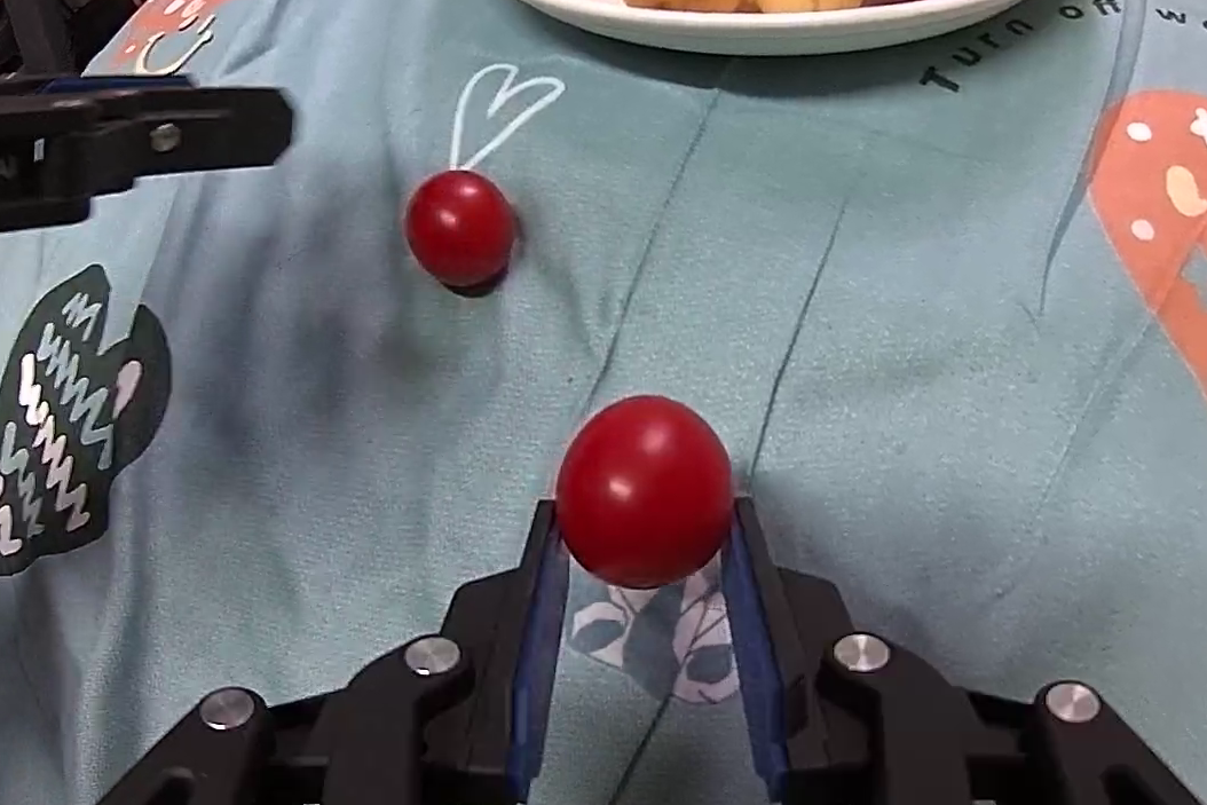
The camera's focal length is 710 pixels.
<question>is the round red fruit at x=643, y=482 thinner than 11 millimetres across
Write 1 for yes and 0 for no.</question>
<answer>0</answer>
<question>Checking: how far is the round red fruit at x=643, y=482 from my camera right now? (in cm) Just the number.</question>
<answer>10.5</answer>
